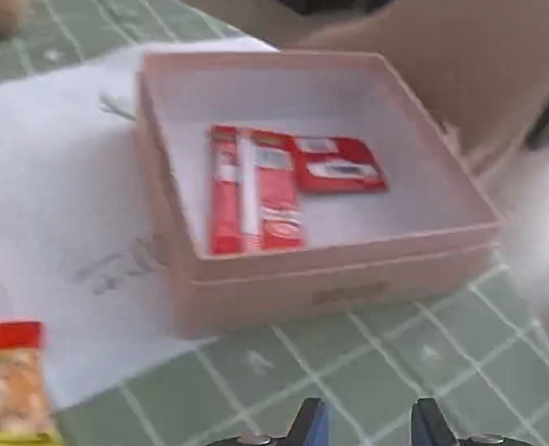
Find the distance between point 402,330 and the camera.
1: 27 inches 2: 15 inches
2

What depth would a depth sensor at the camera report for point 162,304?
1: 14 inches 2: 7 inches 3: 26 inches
1

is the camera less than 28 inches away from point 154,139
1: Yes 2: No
1

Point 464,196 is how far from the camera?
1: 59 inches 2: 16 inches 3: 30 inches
2

